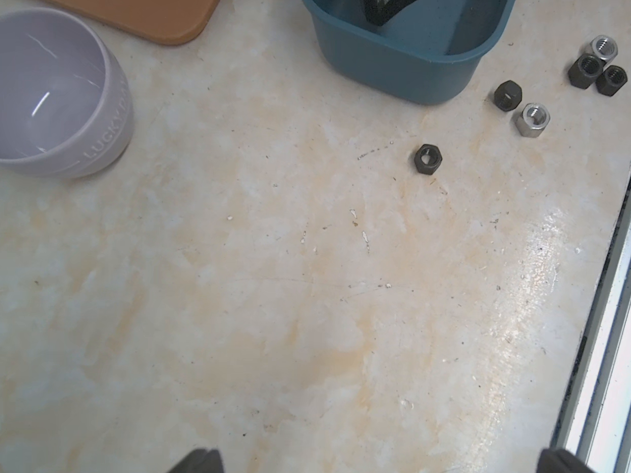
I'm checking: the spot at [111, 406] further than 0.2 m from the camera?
yes

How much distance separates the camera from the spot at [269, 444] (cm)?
24.8 cm

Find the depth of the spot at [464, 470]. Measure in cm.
22.4 cm

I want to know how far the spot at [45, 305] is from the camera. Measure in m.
0.300 m

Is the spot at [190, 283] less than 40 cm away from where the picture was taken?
yes

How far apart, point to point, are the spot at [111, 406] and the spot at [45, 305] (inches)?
3.6 in

